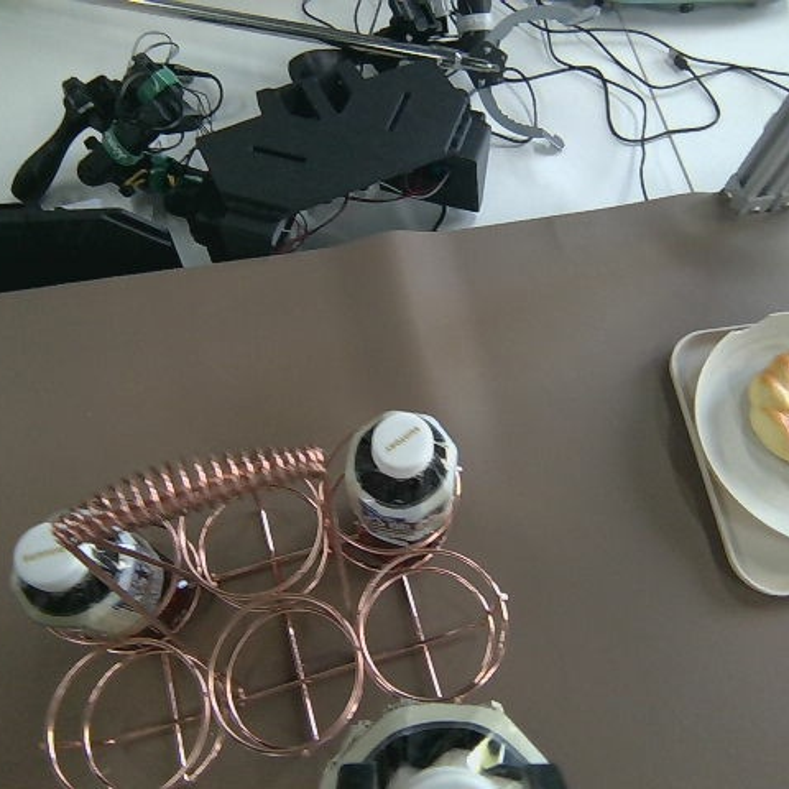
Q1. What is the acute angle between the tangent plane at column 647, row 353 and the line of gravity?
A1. 90 degrees

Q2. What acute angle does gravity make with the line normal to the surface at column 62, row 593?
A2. 69 degrees

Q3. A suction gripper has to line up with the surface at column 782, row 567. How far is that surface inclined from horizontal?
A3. 1 degree

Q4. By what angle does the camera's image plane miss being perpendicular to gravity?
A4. 24 degrees

